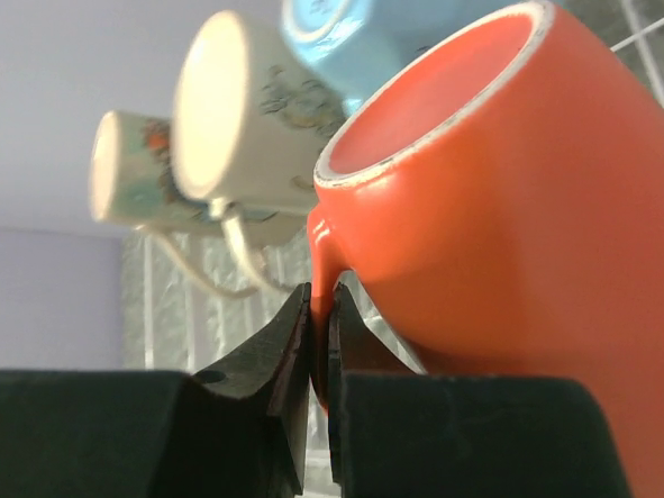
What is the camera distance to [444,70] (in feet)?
0.370

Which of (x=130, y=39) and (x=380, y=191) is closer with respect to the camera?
(x=380, y=191)

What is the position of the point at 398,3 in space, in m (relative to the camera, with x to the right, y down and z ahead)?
(0.022, -0.080, 0.141)

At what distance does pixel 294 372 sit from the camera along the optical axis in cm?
8.4

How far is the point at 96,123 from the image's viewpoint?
52.7cm

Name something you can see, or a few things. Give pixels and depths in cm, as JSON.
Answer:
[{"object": "orange mug", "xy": [509, 198], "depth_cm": 7.7}]

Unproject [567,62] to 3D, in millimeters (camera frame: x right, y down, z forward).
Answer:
(41, -33, 76)

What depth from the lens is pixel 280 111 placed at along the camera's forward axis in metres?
0.210

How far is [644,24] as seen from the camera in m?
0.210

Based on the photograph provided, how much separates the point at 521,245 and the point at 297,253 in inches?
14.15

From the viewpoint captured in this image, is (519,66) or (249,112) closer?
(519,66)

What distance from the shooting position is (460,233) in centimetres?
8.2

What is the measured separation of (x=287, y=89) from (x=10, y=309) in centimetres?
86.6

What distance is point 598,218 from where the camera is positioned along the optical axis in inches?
2.99

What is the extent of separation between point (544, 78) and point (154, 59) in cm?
44.4

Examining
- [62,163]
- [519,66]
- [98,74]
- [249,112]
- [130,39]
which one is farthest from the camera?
[62,163]

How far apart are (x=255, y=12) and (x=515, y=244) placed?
1.278 feet

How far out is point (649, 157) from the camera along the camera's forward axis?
0.076 meters
